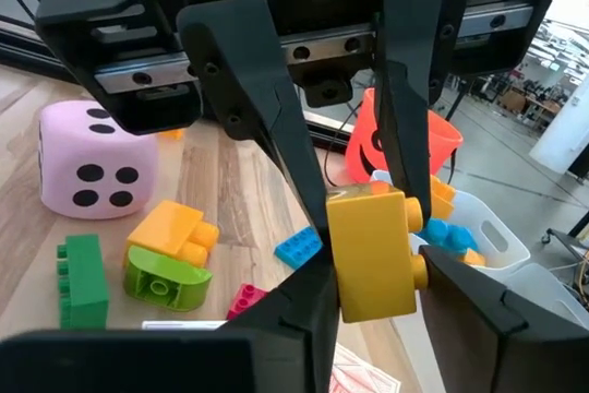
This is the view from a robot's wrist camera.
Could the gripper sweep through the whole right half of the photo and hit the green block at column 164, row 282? No.
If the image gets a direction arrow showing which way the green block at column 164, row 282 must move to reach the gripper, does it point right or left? Right.
